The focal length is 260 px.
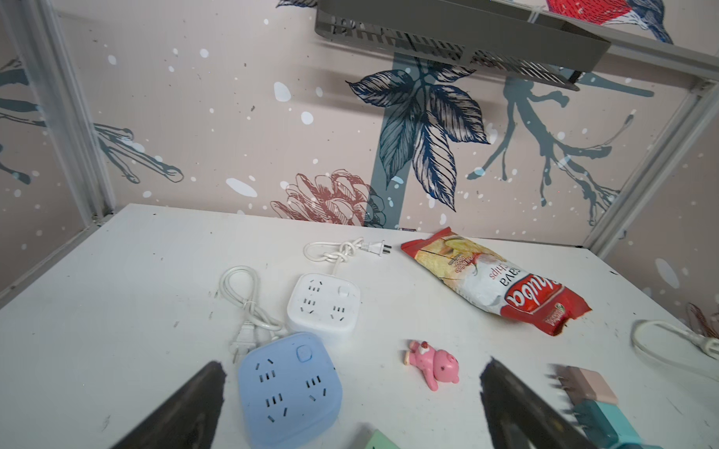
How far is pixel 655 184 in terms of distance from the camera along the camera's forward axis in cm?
64.4

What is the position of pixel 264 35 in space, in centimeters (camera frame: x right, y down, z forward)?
(-16.1, -30.1, 44.0)

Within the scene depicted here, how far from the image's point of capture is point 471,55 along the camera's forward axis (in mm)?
350

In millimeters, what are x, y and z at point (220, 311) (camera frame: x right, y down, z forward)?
(-194, 113, 363)

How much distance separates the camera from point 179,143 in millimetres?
500

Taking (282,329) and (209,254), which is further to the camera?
(209,254)

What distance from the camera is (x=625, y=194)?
2.251 ft

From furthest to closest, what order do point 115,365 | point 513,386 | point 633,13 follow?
point 633,13, point 115,365, point 513,386

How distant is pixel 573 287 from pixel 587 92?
0.383m

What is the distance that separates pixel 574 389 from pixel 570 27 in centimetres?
50.1

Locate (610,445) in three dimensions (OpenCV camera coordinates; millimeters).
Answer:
(283, 234, 309)

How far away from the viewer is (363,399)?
0.309m

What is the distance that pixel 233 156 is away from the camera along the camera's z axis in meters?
0.528

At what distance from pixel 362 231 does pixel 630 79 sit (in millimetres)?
625

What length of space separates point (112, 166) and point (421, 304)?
634 millimetres

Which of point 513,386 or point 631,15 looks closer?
point 513,386

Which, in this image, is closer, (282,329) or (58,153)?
(282,329)

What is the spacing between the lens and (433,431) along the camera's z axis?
297mm

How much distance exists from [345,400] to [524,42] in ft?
1.548

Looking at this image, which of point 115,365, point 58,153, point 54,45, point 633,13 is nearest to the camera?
point 115,365

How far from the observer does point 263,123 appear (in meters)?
0.507

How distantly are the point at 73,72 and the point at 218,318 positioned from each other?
0.456 metres

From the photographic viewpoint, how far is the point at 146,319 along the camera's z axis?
334 mm
